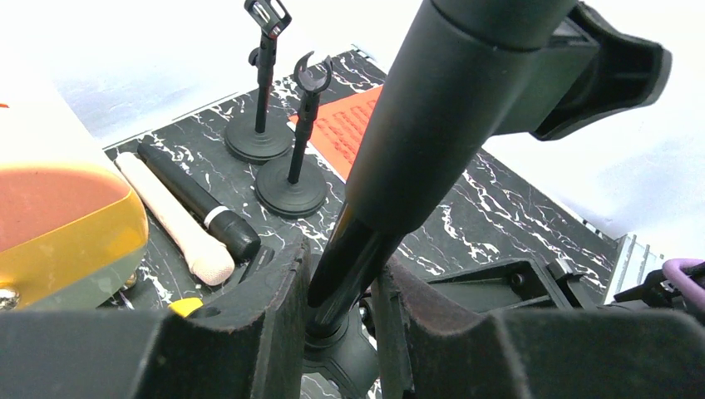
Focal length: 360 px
Check if the spot at pixel column 45, row 46 is closer to camera than the spot at pixel column 38, row 154. Write 1 for yes and 0 for no.
0
The spot at pixel column 376, row 272 is it farther from camera than the black microphone at column 195, row 199? Write 1 for yes and 0 for no.
0
What distance is the spot at pixel column 381, row 135 from the camera at?
0.075 metres
The cream microphone at column 179, row 220: less than 0.6 metres from camera? Write 1 for yes and 0 for no.
1
